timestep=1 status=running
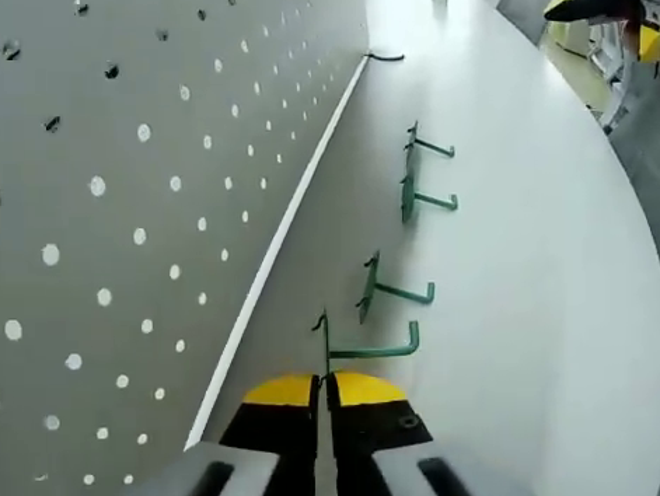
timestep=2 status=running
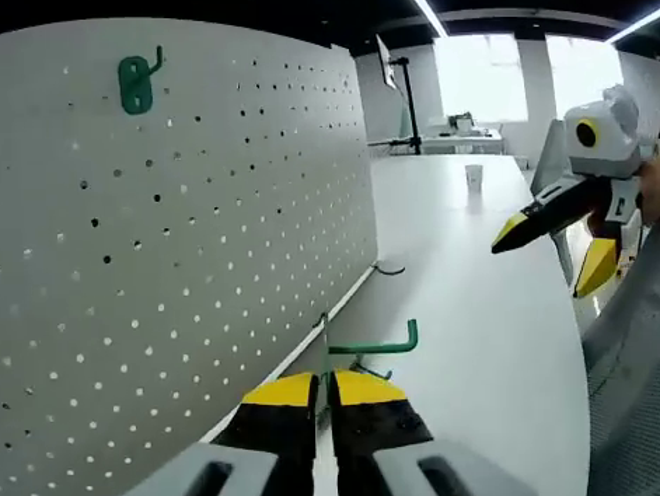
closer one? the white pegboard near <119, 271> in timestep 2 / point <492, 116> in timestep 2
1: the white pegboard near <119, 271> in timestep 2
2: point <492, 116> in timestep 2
1: the white pegboard near <119, 271> in timestep 2
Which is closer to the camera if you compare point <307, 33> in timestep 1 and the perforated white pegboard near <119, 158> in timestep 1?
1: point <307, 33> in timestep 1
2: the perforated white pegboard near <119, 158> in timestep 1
2: the perforated white pegboard near <119, 158> in timestep 1
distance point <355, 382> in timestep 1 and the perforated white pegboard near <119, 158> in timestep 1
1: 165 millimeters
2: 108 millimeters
2: 108 millimeters
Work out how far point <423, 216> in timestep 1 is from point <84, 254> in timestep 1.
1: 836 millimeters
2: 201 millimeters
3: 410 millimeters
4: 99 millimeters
2: 201 millimeters
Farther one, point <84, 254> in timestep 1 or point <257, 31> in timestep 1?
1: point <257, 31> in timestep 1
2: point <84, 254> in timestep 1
1: point <257, 31> in timestep 1
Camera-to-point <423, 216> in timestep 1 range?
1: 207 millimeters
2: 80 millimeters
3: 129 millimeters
1: 207 millimeters
